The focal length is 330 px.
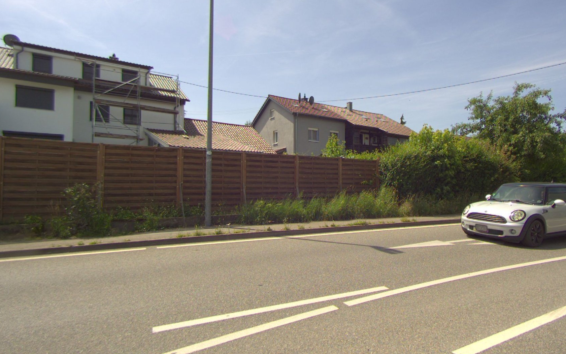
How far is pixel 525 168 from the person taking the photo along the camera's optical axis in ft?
51.8

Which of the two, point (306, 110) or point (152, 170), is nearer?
point (152, 170)

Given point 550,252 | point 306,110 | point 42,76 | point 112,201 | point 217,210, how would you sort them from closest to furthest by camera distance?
point 550,252 < point 112,201 < point 217,210 < point 42,76 < point 306,110

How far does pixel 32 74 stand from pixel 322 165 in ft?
56.9

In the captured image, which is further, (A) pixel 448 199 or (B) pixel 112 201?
(A) pixel 448 199

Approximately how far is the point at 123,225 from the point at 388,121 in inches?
1465

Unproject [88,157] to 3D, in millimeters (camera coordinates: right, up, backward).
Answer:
(-4666, 450, -8166)

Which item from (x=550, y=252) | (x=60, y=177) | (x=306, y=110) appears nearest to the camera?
(x=550, y=252)

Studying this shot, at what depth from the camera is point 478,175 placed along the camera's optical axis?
14335mm

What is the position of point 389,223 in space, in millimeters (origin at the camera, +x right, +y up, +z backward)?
(3173, -1320, -9748)

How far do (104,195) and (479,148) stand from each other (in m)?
14.4

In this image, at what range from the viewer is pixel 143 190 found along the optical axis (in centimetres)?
874

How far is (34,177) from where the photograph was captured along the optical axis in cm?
767

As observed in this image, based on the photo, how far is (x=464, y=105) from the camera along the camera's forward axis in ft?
59.8

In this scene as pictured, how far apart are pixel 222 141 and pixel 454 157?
1400 cm

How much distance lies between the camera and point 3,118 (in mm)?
18522

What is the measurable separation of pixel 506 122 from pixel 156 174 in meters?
17.0

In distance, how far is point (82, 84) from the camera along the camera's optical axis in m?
21.7

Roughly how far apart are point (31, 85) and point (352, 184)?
61.3ft

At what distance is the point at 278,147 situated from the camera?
3311cm

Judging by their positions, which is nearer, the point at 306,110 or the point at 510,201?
the point at 510,201

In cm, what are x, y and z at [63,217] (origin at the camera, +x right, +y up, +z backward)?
(-503, -90, -783)

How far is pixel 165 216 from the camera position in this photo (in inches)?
344
